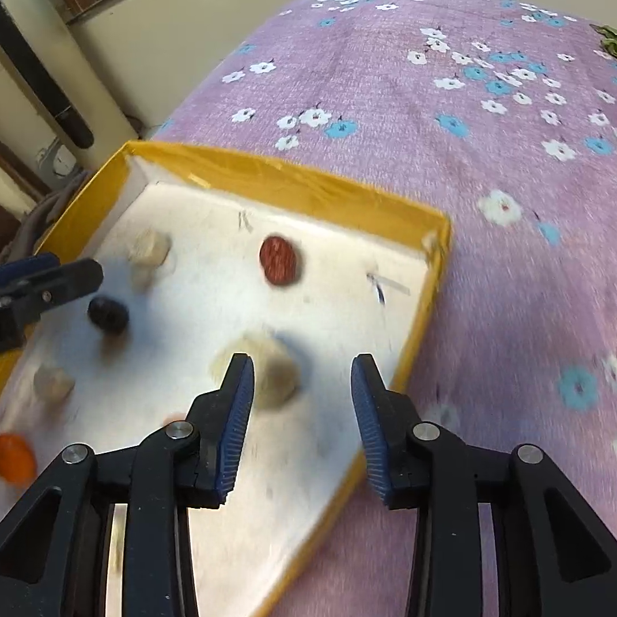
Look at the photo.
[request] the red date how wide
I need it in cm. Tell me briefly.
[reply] Around 2.2 centimetres, I'd say.
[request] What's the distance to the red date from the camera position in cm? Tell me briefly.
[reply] Roughly 18.1 centimetres.
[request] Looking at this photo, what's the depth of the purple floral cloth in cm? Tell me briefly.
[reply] The depth is 18.9 centimetres.
